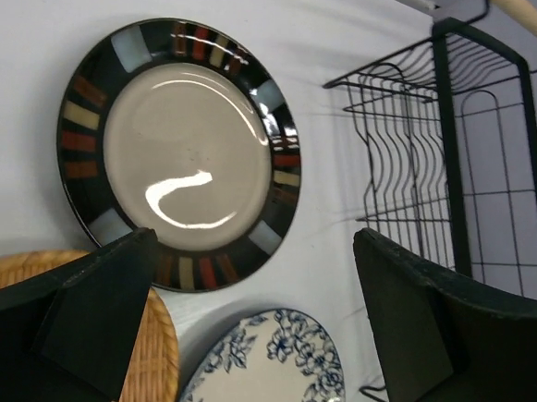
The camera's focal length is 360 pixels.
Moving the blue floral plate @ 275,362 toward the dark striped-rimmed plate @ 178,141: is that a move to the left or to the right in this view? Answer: Left
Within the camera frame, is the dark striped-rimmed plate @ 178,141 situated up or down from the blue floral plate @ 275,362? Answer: Up
